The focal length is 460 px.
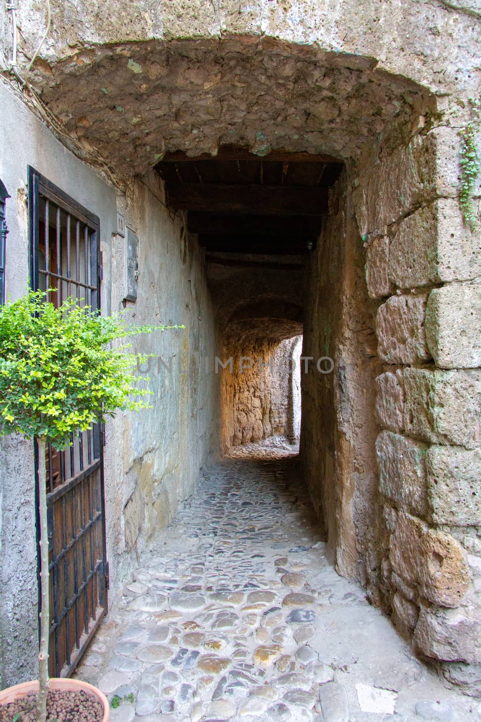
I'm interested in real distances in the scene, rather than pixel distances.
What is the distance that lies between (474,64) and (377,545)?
2.60 metres

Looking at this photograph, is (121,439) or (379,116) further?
(121,439)

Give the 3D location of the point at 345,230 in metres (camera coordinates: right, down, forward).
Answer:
(0.74, -0.92, 3.22)

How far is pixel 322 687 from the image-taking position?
2.14 meters

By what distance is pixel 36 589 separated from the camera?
1.87m

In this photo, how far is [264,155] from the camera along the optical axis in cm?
304

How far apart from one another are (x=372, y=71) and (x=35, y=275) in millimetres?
1804

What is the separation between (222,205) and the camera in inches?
169

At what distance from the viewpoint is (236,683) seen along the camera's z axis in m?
2.19

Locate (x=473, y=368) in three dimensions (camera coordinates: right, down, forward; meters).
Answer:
(1.07, 0.03, 2.10)

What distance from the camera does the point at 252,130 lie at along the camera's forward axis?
2778 mm

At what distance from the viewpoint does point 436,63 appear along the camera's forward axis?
2.09m

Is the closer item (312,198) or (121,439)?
(121,439)

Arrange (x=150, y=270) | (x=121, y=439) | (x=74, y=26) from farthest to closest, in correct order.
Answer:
(x=150, y=270), (x=121, y=439), (x=74, y=26)

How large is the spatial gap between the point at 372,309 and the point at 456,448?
1.08 meters

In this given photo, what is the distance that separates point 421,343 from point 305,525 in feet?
8.66

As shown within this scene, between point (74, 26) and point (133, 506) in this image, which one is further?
point (133, 506)

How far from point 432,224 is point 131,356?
1.55 metres

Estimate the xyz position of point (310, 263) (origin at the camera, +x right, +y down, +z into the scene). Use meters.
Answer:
(0.90, -1.26, 5.90)

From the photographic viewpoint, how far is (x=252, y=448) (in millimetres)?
10406

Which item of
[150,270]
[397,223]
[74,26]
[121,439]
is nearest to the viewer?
[74,26]

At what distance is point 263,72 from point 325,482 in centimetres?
315

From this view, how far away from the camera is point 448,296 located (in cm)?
211
